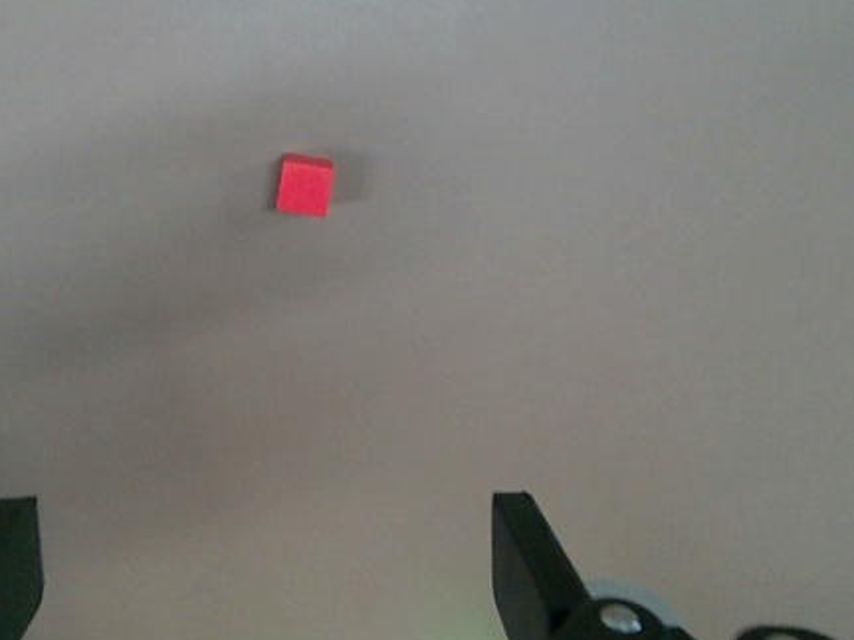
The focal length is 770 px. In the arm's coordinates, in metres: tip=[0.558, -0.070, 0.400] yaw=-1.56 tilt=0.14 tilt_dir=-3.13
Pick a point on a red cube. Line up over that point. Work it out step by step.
Red cube: pixel (306, 185)
Where the gripper would land: (296, 170)
Error right in the picture ≈ 0.006 m
Error up in the picture ≈ -0.010 m
Picture right, in the arm's axes = (cos(yaw), sin(yaw)) = (cos(-1.56), sin(-1.56)) = (0.011, -1.000)
Picture up, in the arm's axes = (-sin(yaw), cos(yaw)) = (1.000, 0.011)
Move = error right * picture right + error up * picture up = 0.006 * (0.011, -1.000) + (-0.010) * (1.000, 0.011) = (-0.010, -0.006) m
Target = tip + move = (0.558, -0.070) + (-0.010, -0.006) = (0.548, -0.076) m
Distance to move = sqrt((-0.010)^2 + (-0.006)^2) = 0.012 m
Already lined up (within 0.02 m)? 0.012 < 0.02, so yes
